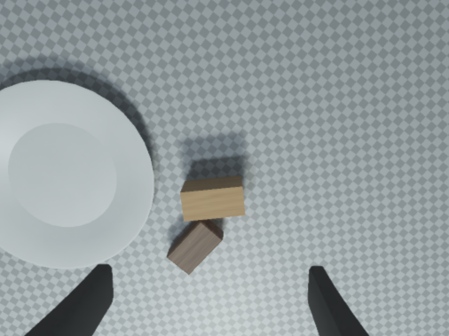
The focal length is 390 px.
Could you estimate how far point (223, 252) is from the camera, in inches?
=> 18.9 in
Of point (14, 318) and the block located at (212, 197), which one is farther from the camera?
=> point (14, 318)
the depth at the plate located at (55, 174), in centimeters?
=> 45.5 cm
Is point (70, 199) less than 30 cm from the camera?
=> no
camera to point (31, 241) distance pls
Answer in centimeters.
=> 46.4 cm
